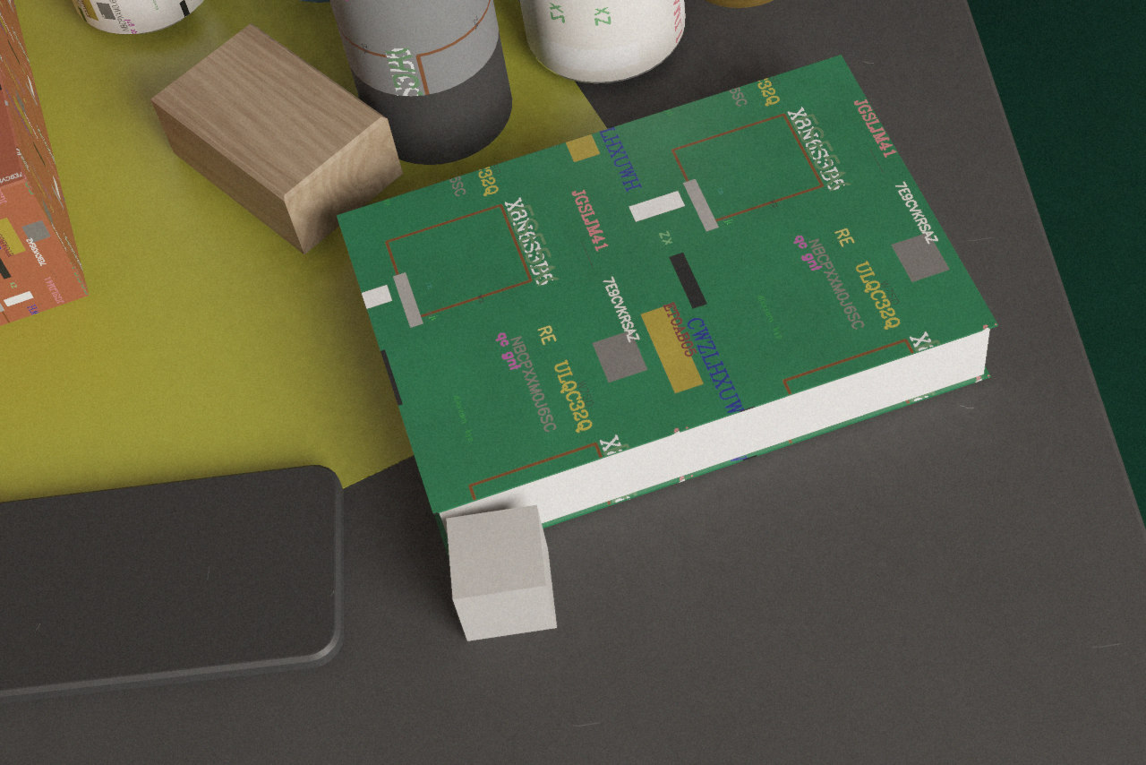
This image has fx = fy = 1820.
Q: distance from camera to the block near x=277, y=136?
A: 0.693 m
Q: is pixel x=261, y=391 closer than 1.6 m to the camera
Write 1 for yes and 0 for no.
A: 1
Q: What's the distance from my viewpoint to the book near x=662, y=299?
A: 0.634 m
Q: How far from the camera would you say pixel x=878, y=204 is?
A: 0.648 m
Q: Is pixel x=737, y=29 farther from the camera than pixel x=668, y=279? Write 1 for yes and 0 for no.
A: 1
